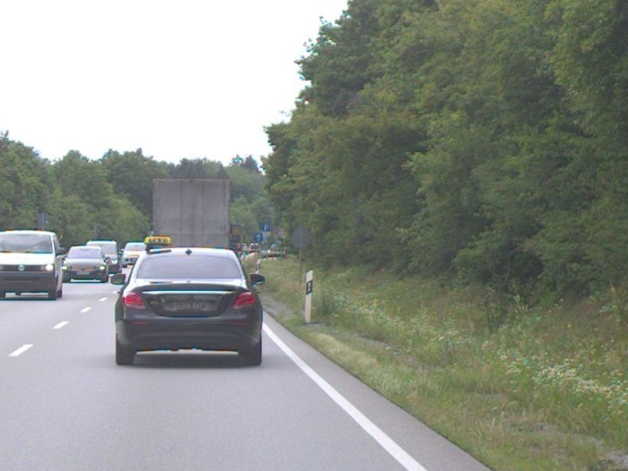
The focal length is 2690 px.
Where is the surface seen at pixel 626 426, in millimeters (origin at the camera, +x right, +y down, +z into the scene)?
(2678, 1635, 23281)

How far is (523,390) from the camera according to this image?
28.8 metres

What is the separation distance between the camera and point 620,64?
122 ft

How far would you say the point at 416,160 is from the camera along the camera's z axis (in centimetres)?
6907

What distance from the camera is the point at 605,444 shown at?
65.4 feet

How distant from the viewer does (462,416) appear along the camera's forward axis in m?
23.7

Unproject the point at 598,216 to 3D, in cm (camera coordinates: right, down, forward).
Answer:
(444, -29, 4232)

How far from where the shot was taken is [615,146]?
43.3 m

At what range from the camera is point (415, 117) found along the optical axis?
69113 mm

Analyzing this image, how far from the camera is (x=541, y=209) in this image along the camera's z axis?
4818cm

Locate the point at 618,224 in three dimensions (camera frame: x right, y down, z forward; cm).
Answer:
(448, -16, 3987)

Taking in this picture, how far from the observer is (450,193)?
68.9 meters
